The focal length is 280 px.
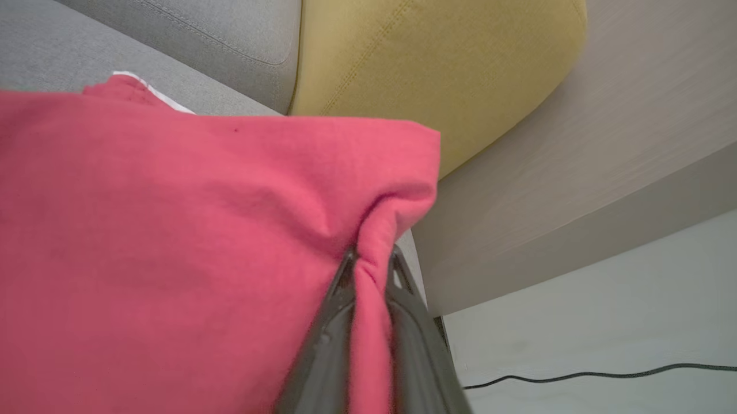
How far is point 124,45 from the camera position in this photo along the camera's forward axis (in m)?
0.246

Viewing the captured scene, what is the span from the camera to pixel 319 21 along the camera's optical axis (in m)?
0.454

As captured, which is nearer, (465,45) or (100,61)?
(100,61)

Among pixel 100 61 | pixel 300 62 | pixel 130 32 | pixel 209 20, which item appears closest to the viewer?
pixel 100 61

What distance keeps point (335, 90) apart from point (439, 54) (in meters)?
0.148

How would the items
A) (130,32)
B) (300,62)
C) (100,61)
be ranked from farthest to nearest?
(300,62), (130,32), (100,61)

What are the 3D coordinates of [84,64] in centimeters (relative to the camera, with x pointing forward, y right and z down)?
(20.4, -21.7, -12.6)

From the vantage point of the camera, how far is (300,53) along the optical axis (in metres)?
0.485

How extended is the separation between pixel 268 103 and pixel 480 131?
345 millimetres

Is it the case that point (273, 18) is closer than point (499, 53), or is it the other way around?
point (499, 53)

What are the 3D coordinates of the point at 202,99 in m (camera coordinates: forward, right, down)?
(0.276, -0.164, -0.130)

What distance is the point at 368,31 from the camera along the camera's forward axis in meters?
0.352

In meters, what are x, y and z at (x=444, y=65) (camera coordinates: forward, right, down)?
(0.358, 0.095, -0.210)

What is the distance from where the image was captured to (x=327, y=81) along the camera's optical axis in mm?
408

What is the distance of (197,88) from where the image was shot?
0.282 metres

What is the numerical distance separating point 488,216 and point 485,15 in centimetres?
30.9

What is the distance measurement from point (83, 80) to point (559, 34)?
50.7 centimetres

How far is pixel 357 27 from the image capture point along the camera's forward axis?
1.194ft

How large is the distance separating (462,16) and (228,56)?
307 millimetres

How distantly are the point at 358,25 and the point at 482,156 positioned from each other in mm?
313

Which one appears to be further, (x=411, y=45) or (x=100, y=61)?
(x=411, y=45)

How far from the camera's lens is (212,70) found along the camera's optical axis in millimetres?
380

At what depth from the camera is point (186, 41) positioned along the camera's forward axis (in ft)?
1.153
